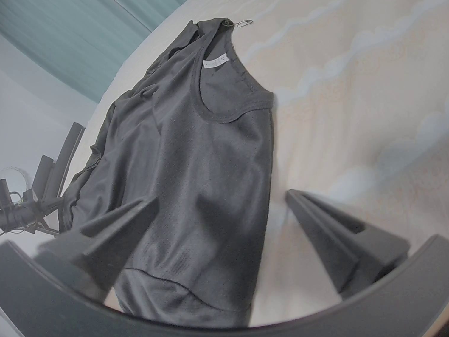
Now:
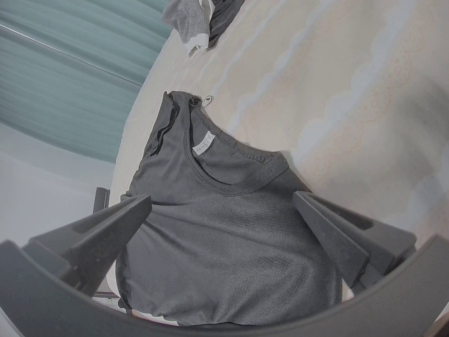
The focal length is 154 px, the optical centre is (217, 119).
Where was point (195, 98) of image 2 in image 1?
[230, 21]
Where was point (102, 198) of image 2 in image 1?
[76, 134]
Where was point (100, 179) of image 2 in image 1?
[80, 115]
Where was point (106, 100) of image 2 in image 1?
[112, 36]
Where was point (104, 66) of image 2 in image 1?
[122, 1]
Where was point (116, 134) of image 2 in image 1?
[110, 74]
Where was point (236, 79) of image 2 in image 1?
[285, 8]
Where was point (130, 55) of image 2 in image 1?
out of view
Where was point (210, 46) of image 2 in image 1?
out of view
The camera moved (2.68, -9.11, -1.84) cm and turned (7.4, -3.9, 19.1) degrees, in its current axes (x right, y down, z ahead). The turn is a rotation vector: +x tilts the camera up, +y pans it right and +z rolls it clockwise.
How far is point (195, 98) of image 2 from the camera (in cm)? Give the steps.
Match in image 1: (230, 21)
Lens distortion: too large to triangulate
Estimated depth ≈ 25.2 cm
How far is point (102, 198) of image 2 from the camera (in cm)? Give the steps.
Match in image 1: (76, 134)
Lens distortion: too large to triangulate
Estimated depth ≈ 188.8 cm
